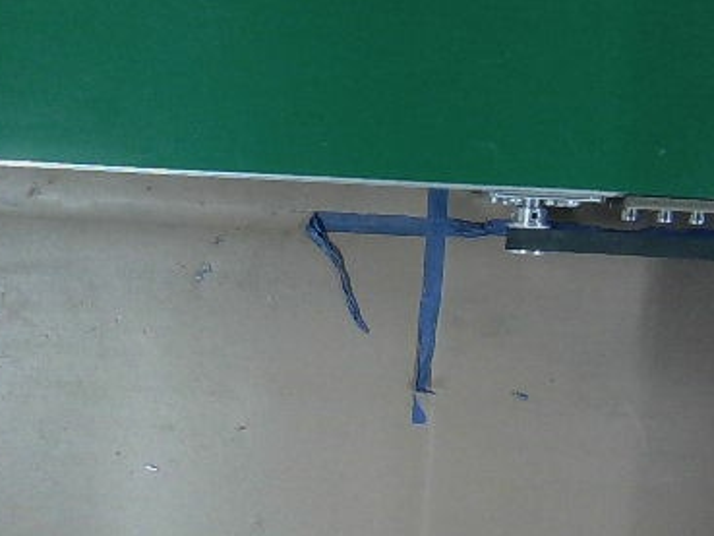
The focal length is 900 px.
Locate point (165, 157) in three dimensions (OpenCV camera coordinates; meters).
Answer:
(-0.083, -0.048, 0.392)

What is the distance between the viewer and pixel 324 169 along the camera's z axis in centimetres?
39.0

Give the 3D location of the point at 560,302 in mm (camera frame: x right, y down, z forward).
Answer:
(103, 18, 465)

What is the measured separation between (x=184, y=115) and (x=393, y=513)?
0.230 m

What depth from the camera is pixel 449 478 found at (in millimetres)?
468

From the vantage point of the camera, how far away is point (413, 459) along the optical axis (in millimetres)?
468

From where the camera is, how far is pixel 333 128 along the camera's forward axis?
39.0 centimetres

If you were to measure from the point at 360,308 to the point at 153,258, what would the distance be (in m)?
0.110

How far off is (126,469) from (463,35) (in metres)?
0.275

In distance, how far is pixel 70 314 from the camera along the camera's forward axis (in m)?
0.464

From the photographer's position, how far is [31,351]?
465mm

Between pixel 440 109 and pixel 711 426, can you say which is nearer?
pixel 440 109

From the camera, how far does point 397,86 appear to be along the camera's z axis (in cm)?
39.1

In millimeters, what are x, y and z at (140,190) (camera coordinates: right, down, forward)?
(-111, -40, 462)

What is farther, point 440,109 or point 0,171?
point 0,171

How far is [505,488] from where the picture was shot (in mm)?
468

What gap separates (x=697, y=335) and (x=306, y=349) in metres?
0.199

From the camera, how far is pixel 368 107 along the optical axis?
39.0 cm

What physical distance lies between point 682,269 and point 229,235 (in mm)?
230

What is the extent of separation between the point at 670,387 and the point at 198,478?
25.0cm
